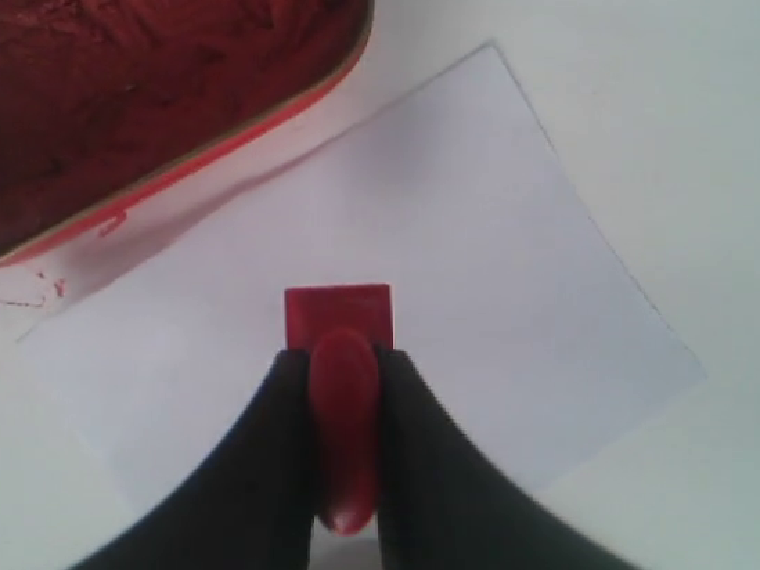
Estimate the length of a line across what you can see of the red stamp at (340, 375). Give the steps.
Actual size ≈ 4.2 cm
Edge pixels: (338, 286), (345, 532)
Size in the image = √((345 - 338)² + (532 - 286)²) = 246 px
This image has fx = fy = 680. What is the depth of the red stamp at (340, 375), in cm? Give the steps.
Depth = focal length × actual size / size in the image = 680 × 4.2 / 246 = 11.6 cm
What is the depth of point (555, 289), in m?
0.183
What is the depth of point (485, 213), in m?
0.185
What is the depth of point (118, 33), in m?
0.179
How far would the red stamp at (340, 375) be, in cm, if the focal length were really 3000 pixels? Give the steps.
Depth = focal length × actual size / size in the image = 3000 × 4.2 / 246 = 51.2 cm
